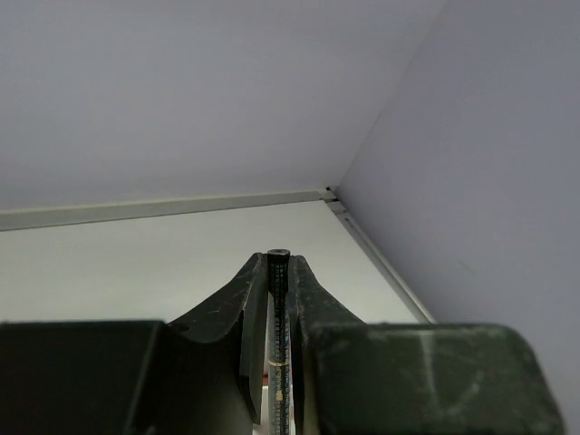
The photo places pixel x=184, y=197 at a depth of 48.4cm.
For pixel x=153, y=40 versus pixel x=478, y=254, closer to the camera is pixel x=153, y=40.
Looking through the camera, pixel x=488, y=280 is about 44.8cm away.
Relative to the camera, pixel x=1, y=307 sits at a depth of 29.2cm.
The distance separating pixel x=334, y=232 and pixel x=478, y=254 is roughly 19.6cm.
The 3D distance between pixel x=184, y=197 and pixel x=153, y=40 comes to 21.1cm.
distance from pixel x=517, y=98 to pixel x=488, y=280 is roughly 22.0cm
